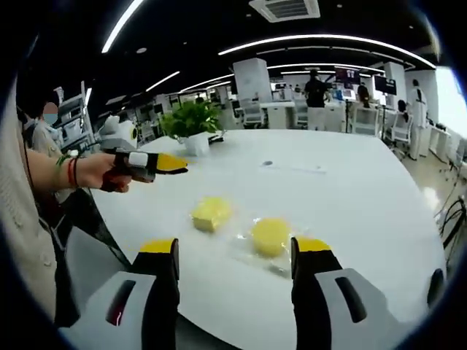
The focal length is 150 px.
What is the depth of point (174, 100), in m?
5.325
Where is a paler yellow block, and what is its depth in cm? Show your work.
Position in the image: (213, 211)
Edge pixels: (196, 227), (224, 200)
Span in the image = sqrt((224 - 196)^2 + (227 - 200)^2) = 39 px
True span ≈ 10.4 cm
Distance = focal length * true span / span in the image = 150 * 10.4 / 39 = 40.0 cm
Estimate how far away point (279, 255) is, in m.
0.269
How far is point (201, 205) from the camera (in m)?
0.407
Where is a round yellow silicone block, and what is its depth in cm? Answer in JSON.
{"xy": [271, 231], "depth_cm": 29.0}
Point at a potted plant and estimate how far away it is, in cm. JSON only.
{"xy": [193, 119], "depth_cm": 77.2}
